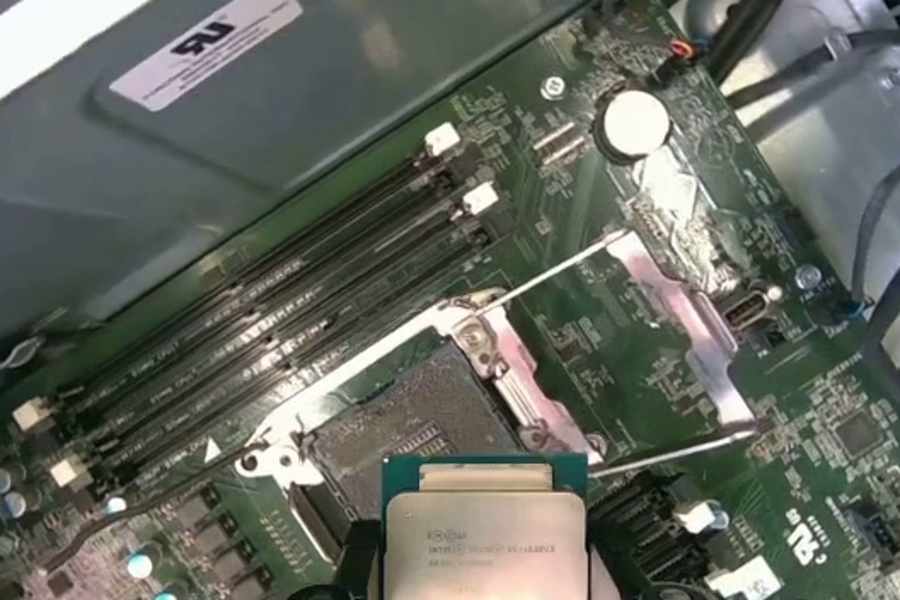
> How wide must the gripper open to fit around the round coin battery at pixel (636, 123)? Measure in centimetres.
2.4 centimetres
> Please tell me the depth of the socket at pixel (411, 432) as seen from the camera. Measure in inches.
8.4 inches
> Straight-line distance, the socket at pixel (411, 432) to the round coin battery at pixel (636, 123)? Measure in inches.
4.7 inches
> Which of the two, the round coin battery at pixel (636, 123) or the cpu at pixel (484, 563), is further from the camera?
the round coin battery
